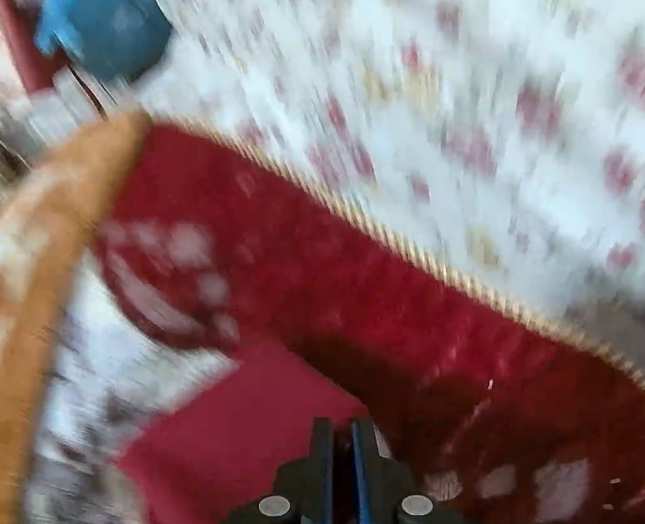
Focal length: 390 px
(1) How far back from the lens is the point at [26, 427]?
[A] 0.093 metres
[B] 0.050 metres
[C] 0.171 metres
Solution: C
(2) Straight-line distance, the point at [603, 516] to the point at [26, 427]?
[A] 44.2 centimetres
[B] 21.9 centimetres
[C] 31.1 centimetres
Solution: C
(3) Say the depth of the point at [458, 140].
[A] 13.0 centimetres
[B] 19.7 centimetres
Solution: B
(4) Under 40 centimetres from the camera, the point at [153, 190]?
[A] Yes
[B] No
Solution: A
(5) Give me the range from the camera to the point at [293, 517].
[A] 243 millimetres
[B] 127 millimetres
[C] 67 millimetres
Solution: C
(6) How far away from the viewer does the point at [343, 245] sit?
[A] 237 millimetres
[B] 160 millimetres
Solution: A
